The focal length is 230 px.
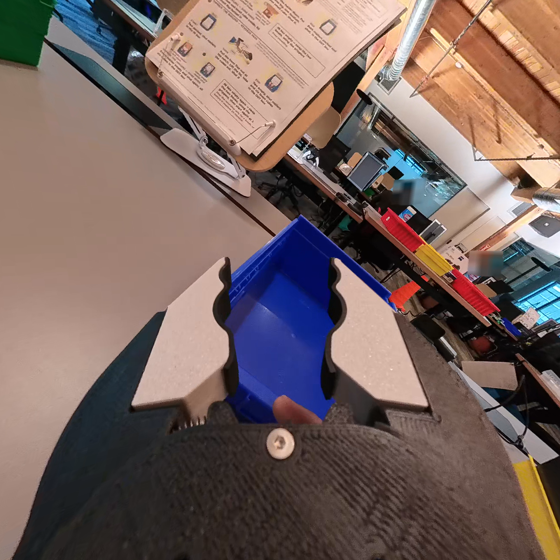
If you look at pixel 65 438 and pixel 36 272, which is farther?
pixel 36 272

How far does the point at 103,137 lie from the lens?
381mm

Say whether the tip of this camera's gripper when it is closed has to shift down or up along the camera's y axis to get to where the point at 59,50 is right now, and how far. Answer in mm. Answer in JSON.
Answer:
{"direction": "up", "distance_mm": 469}

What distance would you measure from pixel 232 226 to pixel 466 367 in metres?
3.324

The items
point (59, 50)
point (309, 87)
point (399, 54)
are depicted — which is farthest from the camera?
point (399, 54)

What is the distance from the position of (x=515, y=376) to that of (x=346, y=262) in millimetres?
3192

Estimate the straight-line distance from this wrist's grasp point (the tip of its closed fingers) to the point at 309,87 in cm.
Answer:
46.4

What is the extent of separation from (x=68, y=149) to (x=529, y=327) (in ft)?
21.360

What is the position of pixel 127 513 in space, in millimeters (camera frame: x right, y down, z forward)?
(-26, 40, 41)

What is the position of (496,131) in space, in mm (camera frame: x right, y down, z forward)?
(4597, -3159, 4994)

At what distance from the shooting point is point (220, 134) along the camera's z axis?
43.5cm

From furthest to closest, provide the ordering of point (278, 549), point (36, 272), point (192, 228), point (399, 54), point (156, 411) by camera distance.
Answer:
point (399, 54)
point (192, 228)
point (36, 272)
point (156, 411)
point (278, 549)

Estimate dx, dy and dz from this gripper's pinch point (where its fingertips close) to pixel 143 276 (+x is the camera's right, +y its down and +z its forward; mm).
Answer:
(-147, 10, 100)

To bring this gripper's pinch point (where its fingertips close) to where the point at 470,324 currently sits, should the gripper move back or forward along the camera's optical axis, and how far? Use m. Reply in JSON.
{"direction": "forward", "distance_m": 4.189}

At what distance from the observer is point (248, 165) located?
18.00 inches

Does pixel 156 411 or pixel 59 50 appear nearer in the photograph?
pixel 156 411

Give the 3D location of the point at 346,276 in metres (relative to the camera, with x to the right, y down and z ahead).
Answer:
(0.032, -0.002, 0.112)

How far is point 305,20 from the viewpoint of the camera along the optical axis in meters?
0.452

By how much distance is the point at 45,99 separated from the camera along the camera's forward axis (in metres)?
0.354

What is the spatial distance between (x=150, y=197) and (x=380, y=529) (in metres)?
0.411

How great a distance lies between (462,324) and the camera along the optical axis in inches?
174.99

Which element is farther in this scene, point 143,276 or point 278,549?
point 143,276

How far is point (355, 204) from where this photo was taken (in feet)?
5.778

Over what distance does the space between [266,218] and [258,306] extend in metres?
0.311

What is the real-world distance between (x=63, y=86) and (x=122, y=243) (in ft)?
1.271

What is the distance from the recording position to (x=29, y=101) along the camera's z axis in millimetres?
329

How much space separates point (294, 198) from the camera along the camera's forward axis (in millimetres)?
3190
